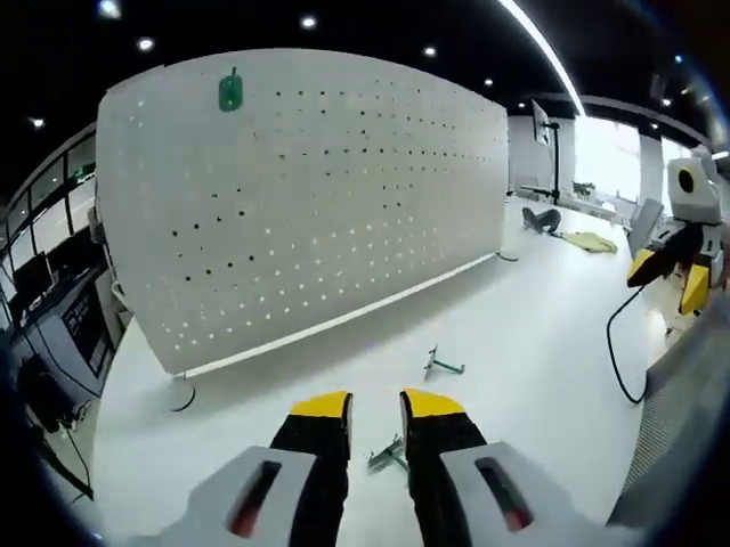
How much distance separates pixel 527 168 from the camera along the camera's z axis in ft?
12.96

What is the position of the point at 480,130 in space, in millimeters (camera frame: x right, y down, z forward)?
(214, -291, 372)

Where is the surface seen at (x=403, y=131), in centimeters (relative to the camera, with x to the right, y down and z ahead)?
(4.4, -20.3, 28.6)

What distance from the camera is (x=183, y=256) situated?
19.4 centimetres

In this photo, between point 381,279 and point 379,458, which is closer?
point 379,458

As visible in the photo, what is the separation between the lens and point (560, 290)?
1.207ft

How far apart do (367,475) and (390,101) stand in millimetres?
411

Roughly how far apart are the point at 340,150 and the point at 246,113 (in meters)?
0.12

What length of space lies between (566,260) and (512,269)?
0.724 ft

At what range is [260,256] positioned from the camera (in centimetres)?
24.7

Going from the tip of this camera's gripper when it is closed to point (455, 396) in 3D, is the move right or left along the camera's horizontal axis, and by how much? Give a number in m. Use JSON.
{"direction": "right", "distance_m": 0.088}

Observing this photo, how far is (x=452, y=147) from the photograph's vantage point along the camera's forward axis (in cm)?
34.6

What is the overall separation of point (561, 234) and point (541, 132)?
1.41 metres

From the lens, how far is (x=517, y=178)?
3993 millimetres

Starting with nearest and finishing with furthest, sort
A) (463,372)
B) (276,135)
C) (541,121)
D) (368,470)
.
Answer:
(368,470) → (276,135) → (463,372) → (541,121)

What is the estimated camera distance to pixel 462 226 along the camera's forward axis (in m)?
0.43

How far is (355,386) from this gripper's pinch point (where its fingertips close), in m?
0.13

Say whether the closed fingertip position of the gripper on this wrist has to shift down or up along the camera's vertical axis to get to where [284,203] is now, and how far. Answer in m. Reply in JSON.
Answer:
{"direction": "up", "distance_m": 0.132}

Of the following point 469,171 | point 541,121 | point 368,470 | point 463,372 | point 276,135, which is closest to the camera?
point 368,470

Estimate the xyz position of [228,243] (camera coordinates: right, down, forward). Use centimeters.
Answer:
(-15.0, -3.7, 22.0)

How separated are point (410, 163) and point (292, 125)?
0.17m

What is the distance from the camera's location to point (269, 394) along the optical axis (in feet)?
0.73

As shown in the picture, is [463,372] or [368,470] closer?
[368,470]

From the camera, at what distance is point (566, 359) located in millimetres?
220

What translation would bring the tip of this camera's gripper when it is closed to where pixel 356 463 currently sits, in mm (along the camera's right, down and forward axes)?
(-10, 102, 32)

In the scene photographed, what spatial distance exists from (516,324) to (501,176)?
0.35 metres

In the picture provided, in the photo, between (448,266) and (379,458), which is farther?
(448,266)
